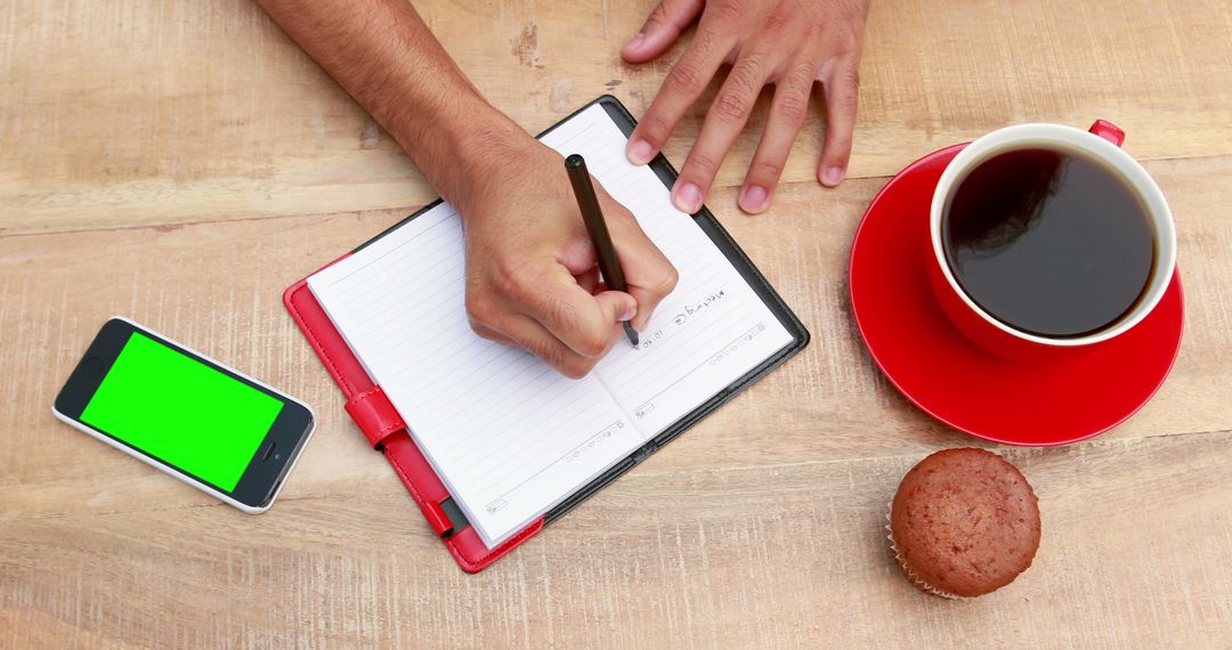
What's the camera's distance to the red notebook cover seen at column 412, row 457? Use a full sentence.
The red notebook cover seen at column 412, row 457 sits 0.603m from the camera.
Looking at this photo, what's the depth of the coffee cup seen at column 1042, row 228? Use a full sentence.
In camera coordinates, the coffee cup seen at column 1042, row 228 has a depth of 0.571m.
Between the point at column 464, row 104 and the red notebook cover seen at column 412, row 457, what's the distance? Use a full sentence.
The point at column 464, row 104 and the red notebook cover seen at column 412, row 457 sit about 0.192m from each other.
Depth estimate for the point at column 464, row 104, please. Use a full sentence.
The point at column 464, row 104 has a depth from the camera of 0.621m.
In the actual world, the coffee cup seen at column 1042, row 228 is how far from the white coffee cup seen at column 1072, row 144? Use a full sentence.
The 3D distance between the coffee cup seen at column 1042, row 228 and the white coffee cup seen at column 1072, row 144 comes to 0.044m.
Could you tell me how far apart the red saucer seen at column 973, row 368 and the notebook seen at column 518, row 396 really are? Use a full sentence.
The real-world distance between the red saucer seen at column 973, row 368 and the notebook seen at column 518, row 396 is approximately 0.238m.
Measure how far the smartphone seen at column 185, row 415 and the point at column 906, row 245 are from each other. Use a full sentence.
A string stretched from the smartphone seen at column 185, row 415 to the point at column 906, row 245 would measure 0.390m.
